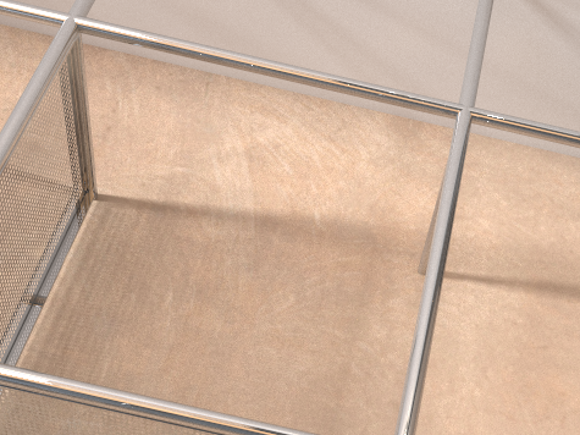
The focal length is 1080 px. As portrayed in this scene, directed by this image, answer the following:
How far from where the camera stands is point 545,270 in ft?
5.99

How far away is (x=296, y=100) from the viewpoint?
2.05 meters

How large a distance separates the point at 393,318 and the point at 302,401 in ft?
0.72

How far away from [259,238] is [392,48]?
1.38ft

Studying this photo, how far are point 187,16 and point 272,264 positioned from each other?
0.50 meters

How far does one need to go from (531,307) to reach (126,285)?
2.17 ft

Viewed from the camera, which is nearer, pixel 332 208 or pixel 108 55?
pixel 332 208

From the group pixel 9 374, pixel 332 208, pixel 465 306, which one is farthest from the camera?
pixel 332 208

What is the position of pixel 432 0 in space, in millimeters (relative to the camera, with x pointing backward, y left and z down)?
(-1839, -241, -363)

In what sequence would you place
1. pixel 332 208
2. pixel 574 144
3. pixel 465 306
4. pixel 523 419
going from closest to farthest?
pixel 574 144
pixel 523 419
pixel 465 306
pixel 332 208

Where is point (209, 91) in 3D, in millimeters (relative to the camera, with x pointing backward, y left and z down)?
(-2046, 146, -231)

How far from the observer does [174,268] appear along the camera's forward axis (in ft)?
5.81

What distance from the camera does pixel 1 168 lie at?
4.57 ft

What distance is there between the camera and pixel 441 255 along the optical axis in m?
1.34

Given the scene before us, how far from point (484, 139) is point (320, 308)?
1.69 feet

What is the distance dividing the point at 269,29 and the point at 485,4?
0.45 metres

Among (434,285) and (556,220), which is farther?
(556,220)

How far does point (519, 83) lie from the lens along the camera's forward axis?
192cm

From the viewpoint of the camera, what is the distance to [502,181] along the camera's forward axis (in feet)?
6.41

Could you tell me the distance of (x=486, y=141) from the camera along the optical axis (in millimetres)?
2021

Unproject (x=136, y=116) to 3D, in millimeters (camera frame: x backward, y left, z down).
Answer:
(-1988, 271, -177)

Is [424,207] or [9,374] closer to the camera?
[9,374]

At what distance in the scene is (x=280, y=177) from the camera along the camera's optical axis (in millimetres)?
1918
